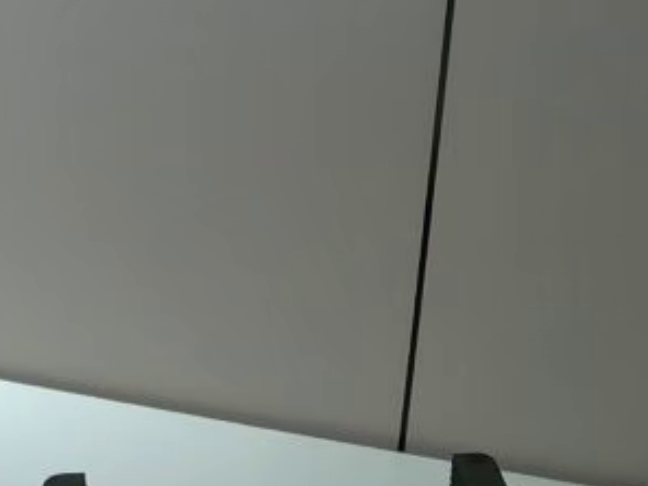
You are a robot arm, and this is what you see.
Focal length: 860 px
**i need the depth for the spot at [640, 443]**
535 millimeters.

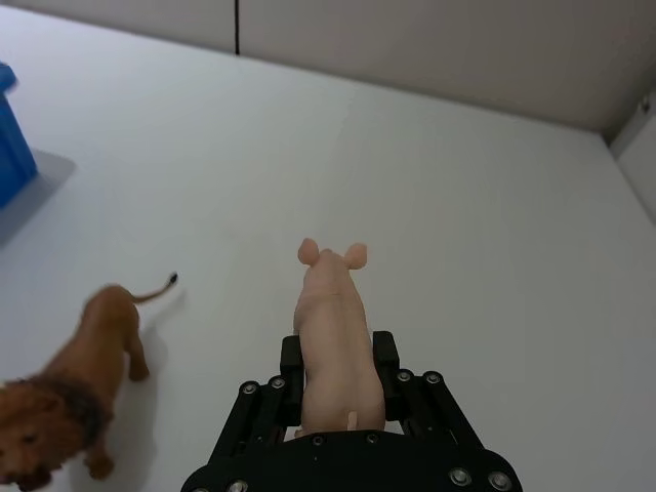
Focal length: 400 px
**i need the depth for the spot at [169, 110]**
343 millimeters.

